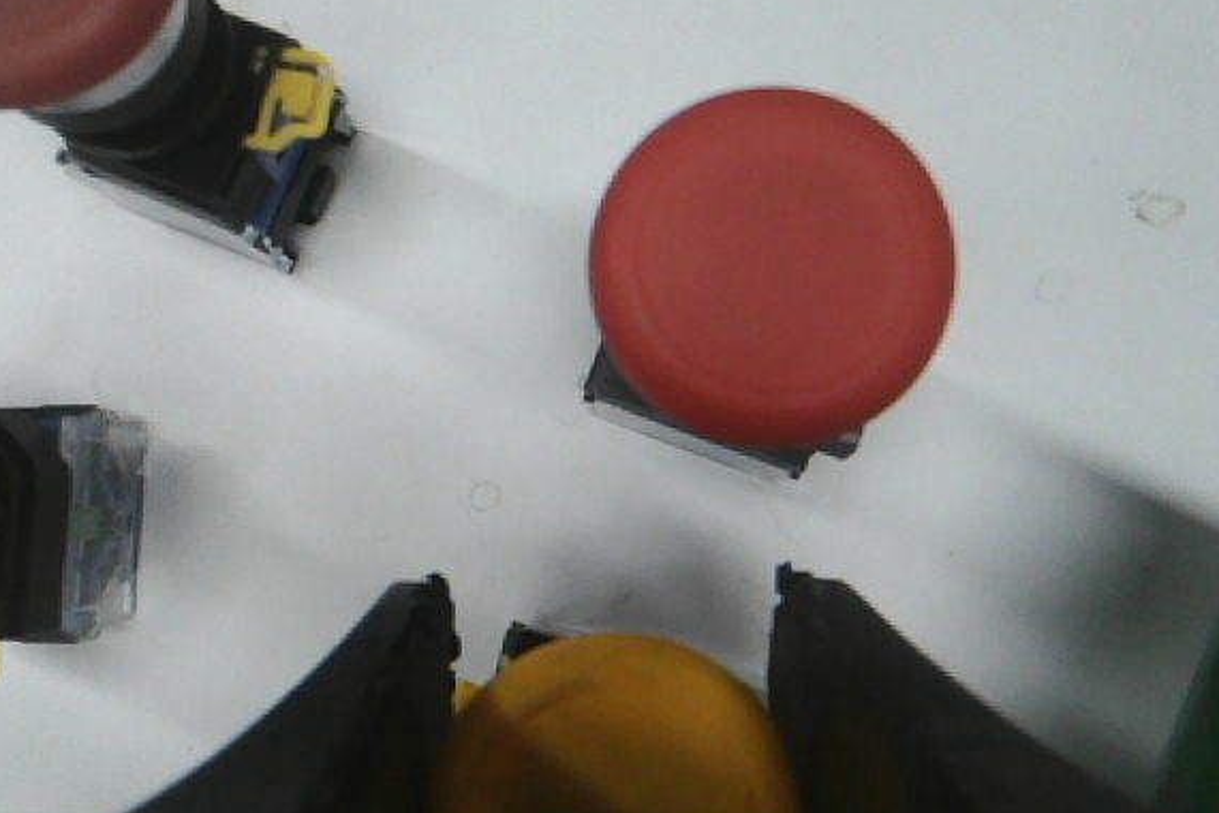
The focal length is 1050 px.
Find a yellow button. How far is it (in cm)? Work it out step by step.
Position in the image: (614, 801)
Opposite edges: (433, 803), (798, 803)
Size in pixels = 798 - 433 = 365 px
Actual size: about 3.5 cm
Distance = focal length * actual size / size in pixels = 1050 * 3.5 / 365 = 10.1 cm
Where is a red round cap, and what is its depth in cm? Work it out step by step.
Position in the image: (770, 262)
Opposite edges: (591, 267), (952, 267)
Size in pixels = 952 - 591 = 361 px
Actual size: about 3.8 cm
Distance = focal length * actual size / size in pixels = 1050 * 3.8 / 361 = 11.1 cm
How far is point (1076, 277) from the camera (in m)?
0.187
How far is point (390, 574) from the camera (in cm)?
18.1
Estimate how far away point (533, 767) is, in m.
0.099
